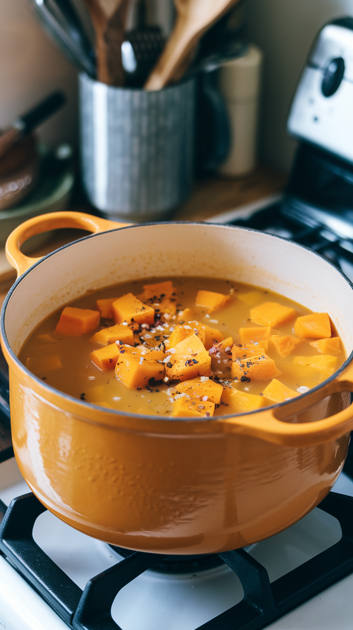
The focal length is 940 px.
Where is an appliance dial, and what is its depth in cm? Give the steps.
Pixel: (333, 77)
Endpoints: (326, 96), (340, 56)
Span in the image = √((340 - 326)² + (96 - 56)²) = 42 px
True span ≈ 4.1 cm
Distance = focal length × true span / span in the image = 940 × 4.1 / 42 = 91.8 cm
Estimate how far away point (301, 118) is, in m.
0.999
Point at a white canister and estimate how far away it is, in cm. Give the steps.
Pixel: (241, 109)
Endpoints: (238, 175), (251, 44)
Span in the image = √((251 - 238)² + (175 - 44)²) = 132 px
True span ≈ 15.2 cm
Distance = focal length × true span / span in the image = 940 × 15.2 / 132 = 108.2 cm
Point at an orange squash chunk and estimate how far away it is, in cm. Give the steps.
Pixel: (139, 366)
Endpoints: (115, 367), (163, 365)
Span in the image = √((163 - 115)² + (367 - 365)²) = 48 px
True span ≈ 3.8 cm
Distance = focal length × true span / span in the image = 940 × 3.8 / 48 = 74.4 cm
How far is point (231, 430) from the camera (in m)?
0.571
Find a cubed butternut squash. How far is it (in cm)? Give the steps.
Pixel: (254, 369)
Endpoints: (231, 369), (278, 369)
Span in the image = 278 - 231 = 47 px
True span ≈ 3.7 cm
Distance = focal length × true span / span in the image = 940 × 3.7 / 47 = 74.0 cm
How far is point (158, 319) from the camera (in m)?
0.809
